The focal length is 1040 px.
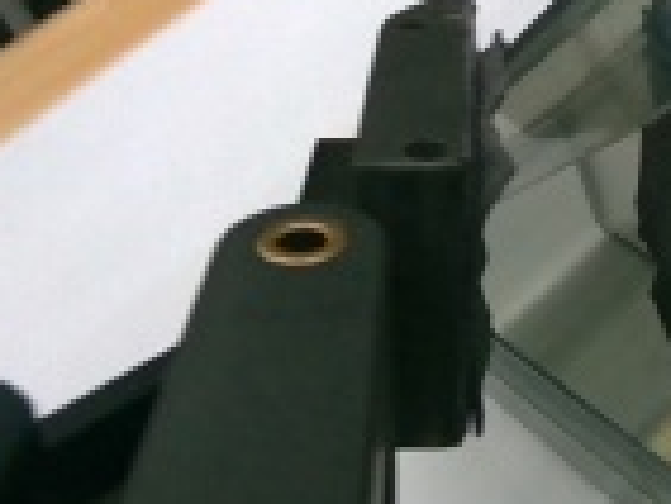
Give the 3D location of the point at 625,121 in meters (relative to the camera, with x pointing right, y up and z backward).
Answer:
(0.029, 0.013, -0.098)

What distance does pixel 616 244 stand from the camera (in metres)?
0.228

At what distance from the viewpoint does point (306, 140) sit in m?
0.297

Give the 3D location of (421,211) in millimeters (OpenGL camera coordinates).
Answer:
(7, 3, -81)

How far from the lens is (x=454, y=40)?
0.325 ft

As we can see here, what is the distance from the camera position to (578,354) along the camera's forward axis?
0.213 meters

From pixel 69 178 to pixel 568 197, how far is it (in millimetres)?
168

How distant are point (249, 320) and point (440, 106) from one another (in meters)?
0.029

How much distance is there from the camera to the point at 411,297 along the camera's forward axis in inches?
3.29

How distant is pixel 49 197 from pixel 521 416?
0.178m

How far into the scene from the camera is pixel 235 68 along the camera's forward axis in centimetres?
33.6

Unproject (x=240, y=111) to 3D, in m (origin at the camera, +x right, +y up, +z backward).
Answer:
(-0.028, 0.043, -0.319)

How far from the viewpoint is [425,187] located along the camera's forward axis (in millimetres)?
80

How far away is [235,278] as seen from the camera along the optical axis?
7.2 centimetres

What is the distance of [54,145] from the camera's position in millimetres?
344

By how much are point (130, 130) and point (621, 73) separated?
0.834ft

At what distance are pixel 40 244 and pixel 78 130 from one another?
5.0 cm

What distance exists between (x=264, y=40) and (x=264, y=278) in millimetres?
278
